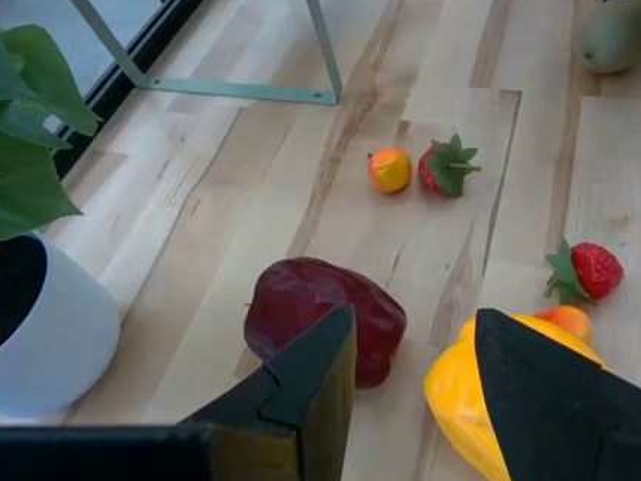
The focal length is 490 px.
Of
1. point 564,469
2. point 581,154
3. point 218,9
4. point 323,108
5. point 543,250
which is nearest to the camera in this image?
point 564,469

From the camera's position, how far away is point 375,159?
327 mm

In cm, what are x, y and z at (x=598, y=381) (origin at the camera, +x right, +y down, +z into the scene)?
(4.0, 2.1, 6.6)

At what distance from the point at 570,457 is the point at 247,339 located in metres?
0.203

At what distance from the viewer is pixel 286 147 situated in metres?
0.391

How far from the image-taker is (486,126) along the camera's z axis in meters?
0.351

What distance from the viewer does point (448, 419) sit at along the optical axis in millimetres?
198

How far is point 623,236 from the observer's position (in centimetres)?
27.6

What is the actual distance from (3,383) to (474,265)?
0.261m

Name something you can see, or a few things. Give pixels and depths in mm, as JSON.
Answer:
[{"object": "yellow fruit", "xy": [463, 399], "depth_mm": 196}, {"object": "maroon fruit", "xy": [298, 295], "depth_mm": 244}]

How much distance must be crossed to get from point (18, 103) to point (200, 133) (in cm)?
21.5

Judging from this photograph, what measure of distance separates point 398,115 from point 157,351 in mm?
244

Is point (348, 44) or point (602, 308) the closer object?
point (602, 308)

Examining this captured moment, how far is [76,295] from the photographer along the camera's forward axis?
0.284 metres

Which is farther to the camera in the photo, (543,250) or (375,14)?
(375,14)

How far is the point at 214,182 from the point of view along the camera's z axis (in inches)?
15.27

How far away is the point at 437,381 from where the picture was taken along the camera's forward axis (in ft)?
0.689

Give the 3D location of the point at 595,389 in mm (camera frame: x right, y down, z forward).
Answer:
(38, 21, 64)
